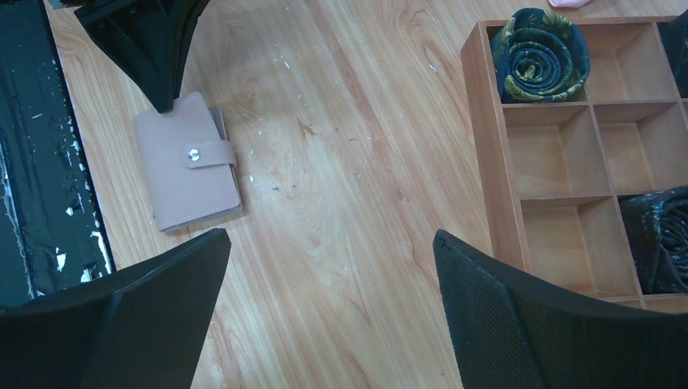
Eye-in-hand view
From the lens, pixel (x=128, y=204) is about 0.318 metres away.
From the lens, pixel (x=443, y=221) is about 0.326 metres away.
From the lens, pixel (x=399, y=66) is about 0.365 metres away.
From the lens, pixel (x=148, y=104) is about 0.342 metres away.
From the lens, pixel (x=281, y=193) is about 0.327 metres away.
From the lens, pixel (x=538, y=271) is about 0.315 metres away.
